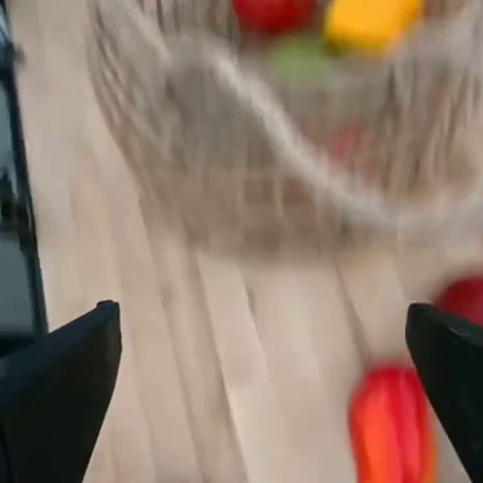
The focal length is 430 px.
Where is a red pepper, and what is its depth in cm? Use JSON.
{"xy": [392, 438], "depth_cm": 31.2}
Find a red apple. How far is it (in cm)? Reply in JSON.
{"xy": [277, 19], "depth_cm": 41.3}
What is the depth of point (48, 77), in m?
0.586
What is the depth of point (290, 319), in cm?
40.5
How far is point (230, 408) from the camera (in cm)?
40.4
